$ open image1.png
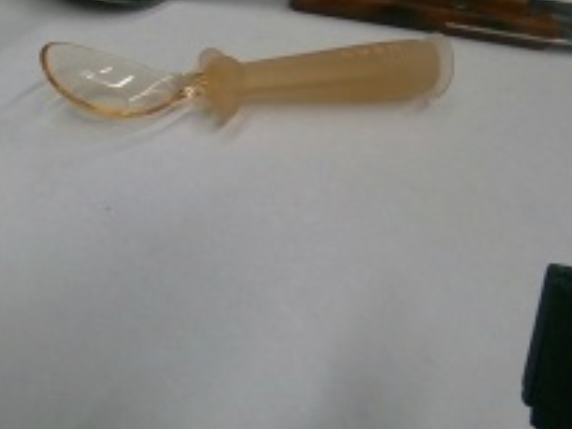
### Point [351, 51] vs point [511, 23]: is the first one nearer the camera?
Yes

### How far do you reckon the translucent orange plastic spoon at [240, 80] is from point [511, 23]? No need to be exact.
114 mm

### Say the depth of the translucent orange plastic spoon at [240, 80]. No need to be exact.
190 mm

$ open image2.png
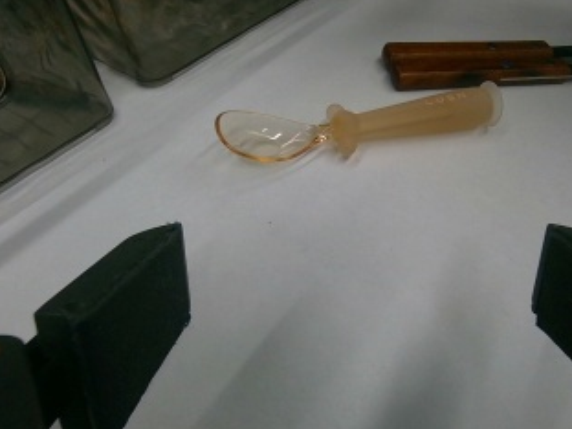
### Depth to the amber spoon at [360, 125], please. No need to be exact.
175 mm

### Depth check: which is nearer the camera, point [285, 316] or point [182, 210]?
Point [285, 316]

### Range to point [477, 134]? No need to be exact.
183 mm

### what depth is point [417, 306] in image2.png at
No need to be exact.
131 mm

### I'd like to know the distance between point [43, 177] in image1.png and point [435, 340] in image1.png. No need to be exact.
112 mm

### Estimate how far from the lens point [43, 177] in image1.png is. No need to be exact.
161 mm

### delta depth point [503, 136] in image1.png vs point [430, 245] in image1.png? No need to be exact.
39 mm

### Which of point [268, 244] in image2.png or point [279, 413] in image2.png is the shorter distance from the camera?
Point [279, 413] in image2.png

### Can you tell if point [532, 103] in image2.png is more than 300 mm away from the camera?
No

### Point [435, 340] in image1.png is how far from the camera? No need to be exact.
159 mm

